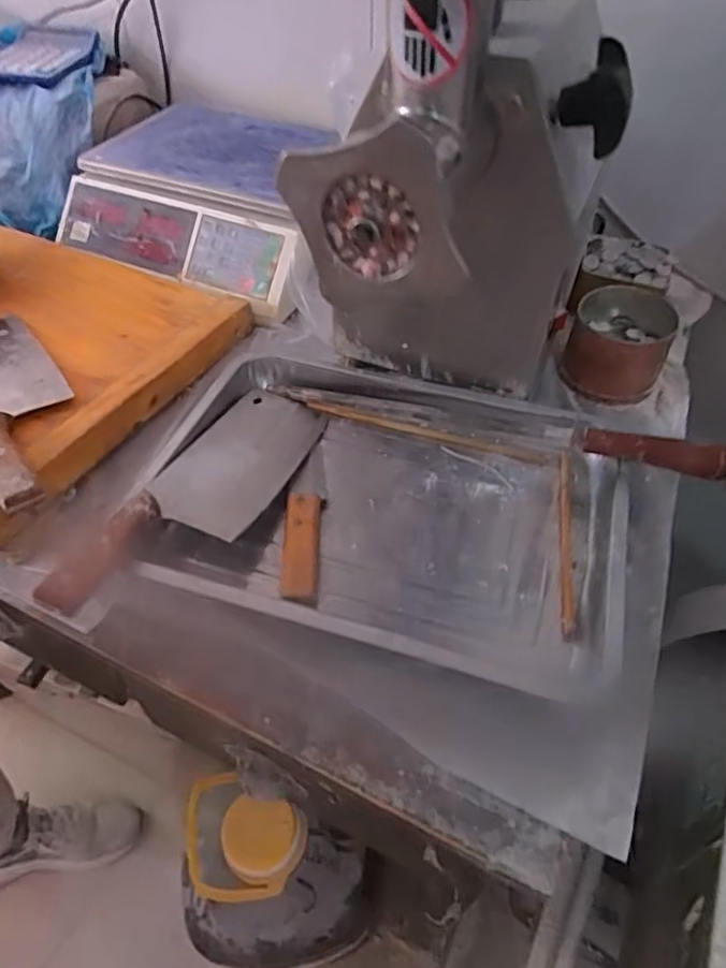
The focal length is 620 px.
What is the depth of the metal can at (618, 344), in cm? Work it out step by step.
Edge pixels: (639, 287), (598, 402)
Physical span ≈ 12.5 cm
Span in the image = sqrt((639 - 598)^2 + (402 - 287)^2) = 122 px
Depth = focal length * physical span / span in the image = 620 * 12.5 / 122 = 63.5 cm
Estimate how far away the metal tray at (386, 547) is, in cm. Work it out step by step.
Edge pixels: (131, 488), (624, 635)
Physical span ≈ 43.4 cm
Span in the image = sqrt((624 - 131)^2 + (635 - 488)^2) = 514 px
Depth = focal length * physical span / span in the image = 620 * 43.4 / 514 = 52.4 cm
